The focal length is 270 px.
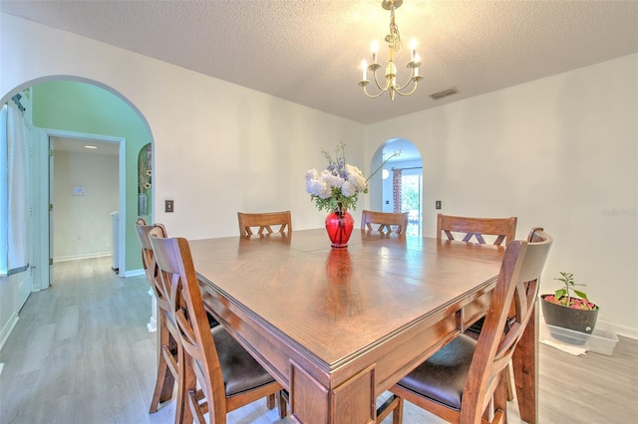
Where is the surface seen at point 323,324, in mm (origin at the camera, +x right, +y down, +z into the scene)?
(10, 245, 592)

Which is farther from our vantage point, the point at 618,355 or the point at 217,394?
the point at 618,355

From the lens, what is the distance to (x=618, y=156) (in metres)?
2.26

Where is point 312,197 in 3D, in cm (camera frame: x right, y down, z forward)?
(-4, -8, 158)

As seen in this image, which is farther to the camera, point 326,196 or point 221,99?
point 221,99

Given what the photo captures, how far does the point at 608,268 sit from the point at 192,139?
3.76 meters

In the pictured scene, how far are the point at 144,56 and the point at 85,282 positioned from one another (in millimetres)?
3217

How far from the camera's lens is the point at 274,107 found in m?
3.08

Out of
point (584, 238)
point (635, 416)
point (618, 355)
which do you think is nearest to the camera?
point (635, 416)

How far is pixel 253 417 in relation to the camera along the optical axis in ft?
4.67

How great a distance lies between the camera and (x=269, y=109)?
3037 millimetres

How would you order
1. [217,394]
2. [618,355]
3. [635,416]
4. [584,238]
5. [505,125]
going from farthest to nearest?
[505,125] → [584,238] → [618,355] → [635,416] → [217,394]

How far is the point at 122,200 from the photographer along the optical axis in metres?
3.87

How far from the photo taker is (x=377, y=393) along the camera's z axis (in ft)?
1.79

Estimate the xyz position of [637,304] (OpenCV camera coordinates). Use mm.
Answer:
(2544, 737, 2186)

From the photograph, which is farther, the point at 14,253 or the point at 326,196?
the point at 14,253

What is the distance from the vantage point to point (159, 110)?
230 cm

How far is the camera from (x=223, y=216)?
2.71 metres

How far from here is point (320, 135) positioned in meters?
3.58

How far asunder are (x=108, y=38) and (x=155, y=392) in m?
2.36

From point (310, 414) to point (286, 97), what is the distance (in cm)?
310

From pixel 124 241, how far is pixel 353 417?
4.48 meters

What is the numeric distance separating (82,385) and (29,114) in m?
3.04
